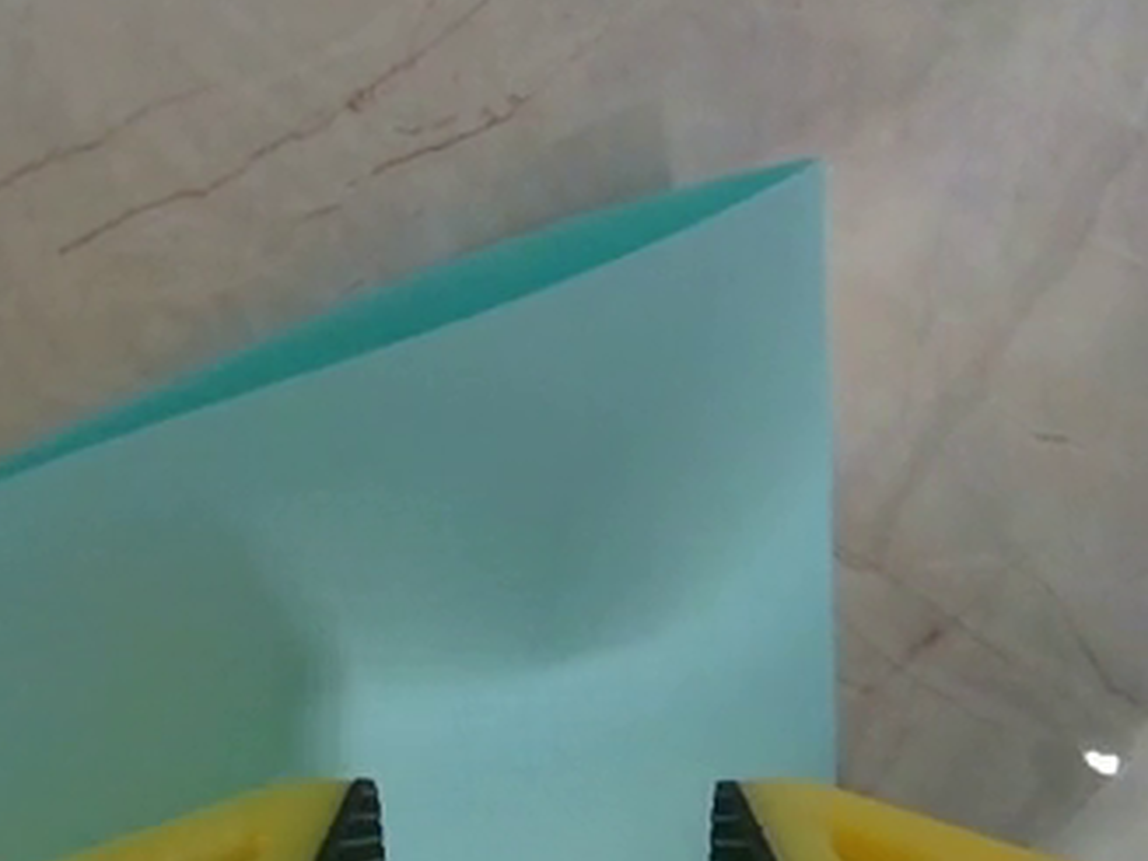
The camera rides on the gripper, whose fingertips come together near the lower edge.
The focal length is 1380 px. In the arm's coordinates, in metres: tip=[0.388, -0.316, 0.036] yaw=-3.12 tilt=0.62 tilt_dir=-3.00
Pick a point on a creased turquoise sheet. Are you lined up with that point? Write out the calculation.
Creased turquoise sheet: at (477, 547)
Spot straight below the gripper: (435, 736)
Error right in the image ~ 0.004 m
Error up in the image ~ 0.015 m
Image right, in the arm's axes = (cos(yaw), sin(yaw)) = (cos(-3.12), sin(-3.12)) = (-1.000, -0.022)
Image up, in the arm's axes = (-sin(yaw), cos(yaw)) = (0.022, -1.000)
Move = error right * image right + error up * image up = 0.004 * (-1.000, -0.022) + 0.015 * (0.022, -1.000) = (-0.004, -0.015) m
Target = tip + move = (0.388, -0.316) + (-0.004, -0.015) = (0.384, -0.331) m
Length of the move = sqrt((-0.004)**2 + (-0.015)**2) = 0.016 m
Lined up (within 0.02 m)? 0.016 < 0.02, so yes
